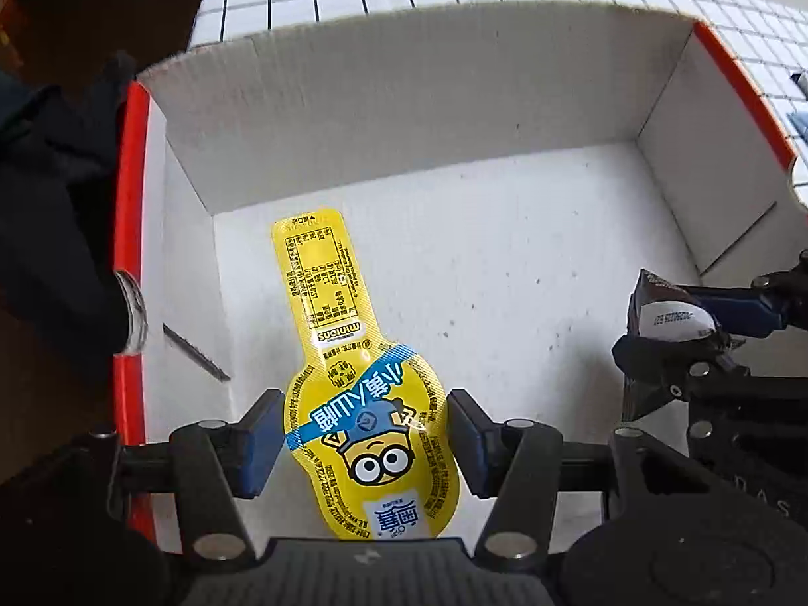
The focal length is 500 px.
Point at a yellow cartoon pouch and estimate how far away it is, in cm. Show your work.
Pixel: (365, 425)
Endpoints: (288, 387), (427, 364)
Size in the image = √((427 - 288)² + (387 - 364)²) = 141 px
Physical size ≈ 4.4 cm
Depth = focal length × physical size / size in the image = 500 × 4.4 / 141 = 15.6 cm
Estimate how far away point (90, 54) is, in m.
1.454
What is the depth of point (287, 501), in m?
0.208
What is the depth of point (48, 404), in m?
0.961
